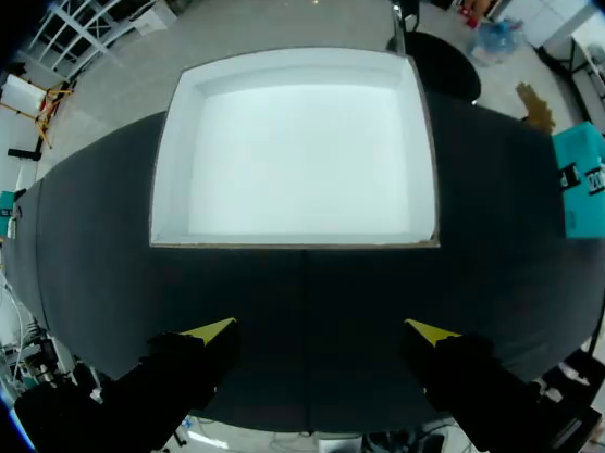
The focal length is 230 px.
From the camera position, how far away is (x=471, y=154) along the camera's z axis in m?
0.33

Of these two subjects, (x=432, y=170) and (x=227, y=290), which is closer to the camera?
(x=432, y=170)

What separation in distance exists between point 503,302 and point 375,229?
12.65 inches

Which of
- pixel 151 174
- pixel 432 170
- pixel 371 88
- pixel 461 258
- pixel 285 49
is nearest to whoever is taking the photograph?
pixel 432 170

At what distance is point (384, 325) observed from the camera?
333 millimetres

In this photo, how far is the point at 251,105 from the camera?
1.226 ft

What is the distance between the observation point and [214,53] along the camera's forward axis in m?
1.22

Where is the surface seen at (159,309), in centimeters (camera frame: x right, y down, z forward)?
(-28.8, 15.8, 37.1)

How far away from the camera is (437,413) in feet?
1.01

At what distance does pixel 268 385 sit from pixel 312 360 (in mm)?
105

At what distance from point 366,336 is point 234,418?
34.5 centimetres

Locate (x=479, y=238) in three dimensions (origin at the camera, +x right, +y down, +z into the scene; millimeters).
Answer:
(315, 18, 323)

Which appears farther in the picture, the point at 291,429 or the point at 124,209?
the point at 124,209

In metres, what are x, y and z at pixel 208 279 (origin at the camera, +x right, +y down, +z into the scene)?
(-0.162, 0.089, 0.363)

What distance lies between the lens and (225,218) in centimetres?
36.5

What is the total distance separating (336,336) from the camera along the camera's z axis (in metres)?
0.34

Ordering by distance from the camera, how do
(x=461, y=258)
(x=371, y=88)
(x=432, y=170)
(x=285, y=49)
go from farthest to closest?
(x=371, y=88) > (x=461, y=258) > (x=285, y=49) > (x=432, y=170)

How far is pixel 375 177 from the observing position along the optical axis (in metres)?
0.35

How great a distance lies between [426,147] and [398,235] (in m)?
0.14

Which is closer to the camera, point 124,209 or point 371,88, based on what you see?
point 371,88

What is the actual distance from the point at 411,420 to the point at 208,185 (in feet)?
2.04

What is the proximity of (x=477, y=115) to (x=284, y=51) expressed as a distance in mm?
393

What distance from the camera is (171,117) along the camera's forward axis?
291 mm
